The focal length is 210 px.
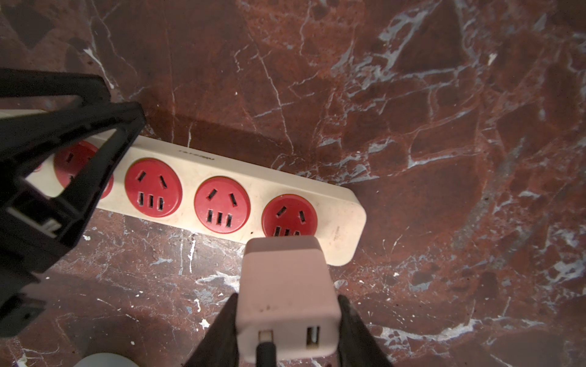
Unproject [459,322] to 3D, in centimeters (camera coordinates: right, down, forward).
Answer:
(16.0, 11.8, 18.9)

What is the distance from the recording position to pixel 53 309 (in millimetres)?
203

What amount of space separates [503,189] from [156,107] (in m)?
0.262

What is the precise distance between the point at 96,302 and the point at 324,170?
245 mm

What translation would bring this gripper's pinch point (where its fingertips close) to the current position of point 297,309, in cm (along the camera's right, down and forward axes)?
(0.4, -0.7, -1.8)

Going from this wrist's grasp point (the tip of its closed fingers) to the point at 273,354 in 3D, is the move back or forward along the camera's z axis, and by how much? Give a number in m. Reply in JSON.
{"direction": "back", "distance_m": 0.026}

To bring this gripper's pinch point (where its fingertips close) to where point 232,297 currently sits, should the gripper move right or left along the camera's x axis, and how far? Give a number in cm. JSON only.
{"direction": "left", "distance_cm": 2.4}

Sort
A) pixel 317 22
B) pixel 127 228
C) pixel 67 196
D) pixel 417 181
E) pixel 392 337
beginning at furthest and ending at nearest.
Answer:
pixel 392 337, pixel 127 228, pixel 417 181, pixel 317 22, pixel 67 196

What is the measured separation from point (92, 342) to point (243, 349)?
9.82 inches

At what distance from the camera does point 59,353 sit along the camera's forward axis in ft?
0.721

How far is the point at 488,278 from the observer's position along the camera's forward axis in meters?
0.175

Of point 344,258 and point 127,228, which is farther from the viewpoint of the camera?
point 127,228

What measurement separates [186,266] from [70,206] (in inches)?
3.97

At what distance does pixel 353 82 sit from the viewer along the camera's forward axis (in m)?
0.138

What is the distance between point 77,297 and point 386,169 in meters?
0.300

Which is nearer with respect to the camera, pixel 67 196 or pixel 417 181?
pixel 67 196

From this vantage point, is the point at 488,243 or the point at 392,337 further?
the point at 392,337

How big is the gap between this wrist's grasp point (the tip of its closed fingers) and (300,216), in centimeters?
5.0

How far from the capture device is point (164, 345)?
0.690 ft

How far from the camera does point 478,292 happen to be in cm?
17.9

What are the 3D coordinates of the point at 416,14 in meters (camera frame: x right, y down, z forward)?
(0.080, -0.098, 0.126)

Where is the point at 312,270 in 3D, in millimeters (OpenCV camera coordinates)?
(12, 36, 93)

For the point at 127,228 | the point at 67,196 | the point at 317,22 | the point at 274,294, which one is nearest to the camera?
the point at 274,294

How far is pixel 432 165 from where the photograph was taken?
0.151m

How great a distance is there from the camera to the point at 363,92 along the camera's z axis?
13.9cm

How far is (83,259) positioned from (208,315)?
0.401 ft

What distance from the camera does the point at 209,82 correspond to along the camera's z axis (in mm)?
141
